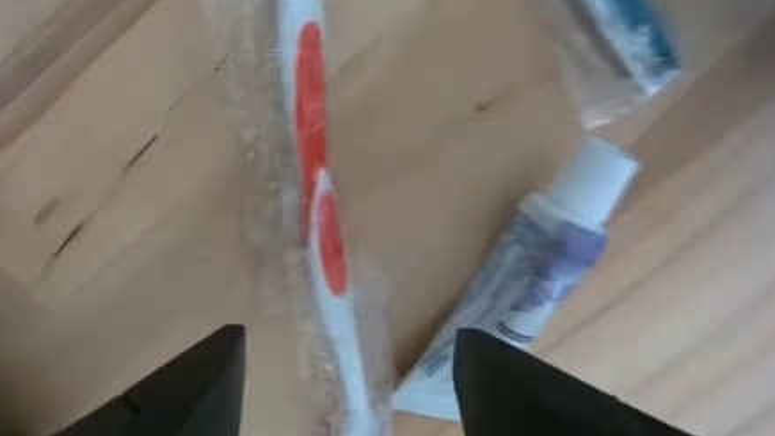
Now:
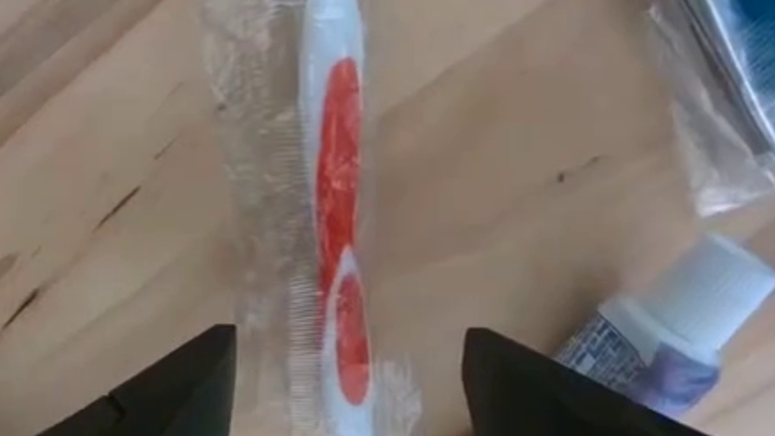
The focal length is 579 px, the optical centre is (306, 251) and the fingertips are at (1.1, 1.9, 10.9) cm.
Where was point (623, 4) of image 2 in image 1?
out of view
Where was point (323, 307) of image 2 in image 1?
[307, 213]
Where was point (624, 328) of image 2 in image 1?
[537, 216]
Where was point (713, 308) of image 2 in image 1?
[596, 189]
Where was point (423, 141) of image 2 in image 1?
[373, 86]
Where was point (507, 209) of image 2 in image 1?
[443, 133]
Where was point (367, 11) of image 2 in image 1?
out of view
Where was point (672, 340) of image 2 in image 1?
[570, 218]
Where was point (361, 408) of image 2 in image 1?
[344, 298]
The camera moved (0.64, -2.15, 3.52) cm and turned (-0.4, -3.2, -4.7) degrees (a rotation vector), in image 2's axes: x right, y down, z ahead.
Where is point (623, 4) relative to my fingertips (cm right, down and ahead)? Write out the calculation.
Same point in image 1: out of view, so can't triangulate
Estimated depth ≈ 11.1 cm
Right of the camera = (x − centre x) × depth / focal length = (623 − 306) × 11.1 / 579 = 6.1 cm
Down from the camera = (y − centre y) × depth / focal length = (4 − 251) × 11.1 / 579 = -4.7 cm
From the fingertips = (right, down, depth) − fingertips = (6.1, -4.7, 11.1) − (1.1, 1.9, 10.9) = (5.0, -6.6, 0.2) cm
Between the fingers? no
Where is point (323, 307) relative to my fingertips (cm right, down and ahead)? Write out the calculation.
Same point in image 1: (307, 213)
Lens distortion: small
Corrected for the turn = (307, 213) rotated by (0.4, 3.2, 4.7) degrees = (343, 210)
Shift in y = 210 − 307 = -97 px
Pixels from centre = 210 − 251 = -41 px
Depth = (focal length × move down − pixels from centre × move ahead) / shift = (579 × (-2.15) − (-41) × 3.52) / (-97) = (-1244.85 − (-144.32)) / (-97) = -1100.53 / (-97) = 11.3 cm
Right of the camera = (x − centre x) × depth / focal length = (323 − 306) × 11.3 / 579 = 0.3 cm
Down from the camera = (y − centre y) × depth / focal length = (307 − 251) × 11.3 / 579 = 1.1 cm
From the fingertips = (right, down, depth) − fingertips = (0.3, 1.1, 11.3) − (1.1, 1.9, 10.9) = (-0.8, -0.8, 0.4) cm
Between the fingers? maybe
